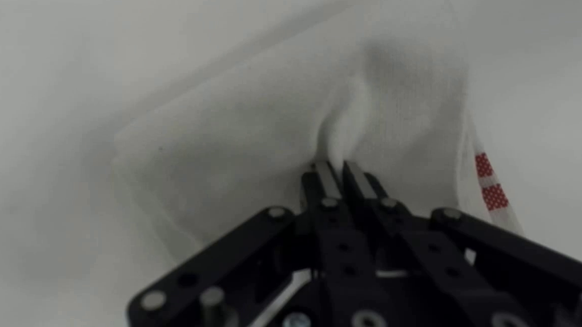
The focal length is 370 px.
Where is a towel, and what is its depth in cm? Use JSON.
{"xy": [348, 93], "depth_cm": 16.4}
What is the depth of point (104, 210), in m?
0.176
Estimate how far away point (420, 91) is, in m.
0.161
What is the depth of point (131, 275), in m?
0.178
